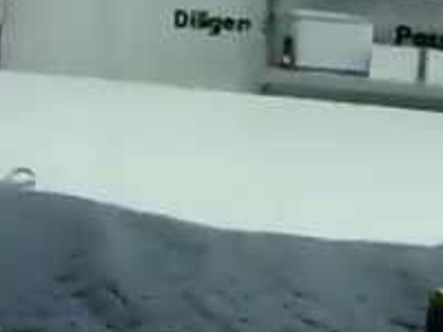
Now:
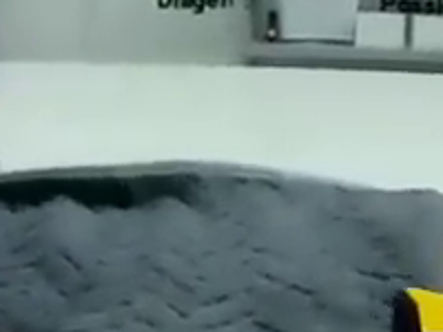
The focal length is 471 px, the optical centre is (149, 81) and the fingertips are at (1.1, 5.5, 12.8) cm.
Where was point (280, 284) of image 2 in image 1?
[320, 330]
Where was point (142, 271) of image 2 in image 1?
[186, 309]
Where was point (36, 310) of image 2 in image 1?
out of view
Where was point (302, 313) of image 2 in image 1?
out of view
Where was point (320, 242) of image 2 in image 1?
[357, 290]
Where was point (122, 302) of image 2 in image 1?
out of view
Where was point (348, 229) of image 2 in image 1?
[384, 278]
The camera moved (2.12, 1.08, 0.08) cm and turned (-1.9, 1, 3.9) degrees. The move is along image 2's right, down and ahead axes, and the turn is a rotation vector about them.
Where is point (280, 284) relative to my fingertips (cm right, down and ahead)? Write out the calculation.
In image 1: (320, 330)
Lens distortion: too large to triangulate
Depth by eye ≈ 18.7 cm
Right of the camera ≈ 5.7 cm
Down from the camera ≈ 8.9 cm
From the fingertips = (right, down, depth) - fingertips = (5.7, 8.9, 18.7) - (1.1, 5.5, 12.8) = (4.6, 3.4, 5.9) cm
Between the fingers? no
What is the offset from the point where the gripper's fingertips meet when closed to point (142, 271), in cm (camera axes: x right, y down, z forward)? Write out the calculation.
In image 1: (186, 309)
Lens distortion: too large to triangulate
Depth by eye ≈ 19.8 cm
Right of the camera ≈ -0.3 cm
Down from the camera ≈ 8.4 cm
From the fingertips = (right, down, depth) - fingertips = (-0.3, 8.4, 19.8) - (1.1, 5.5, 12.8) = (-1.4, 2.9, 7.0) cm
Between the fingers? no
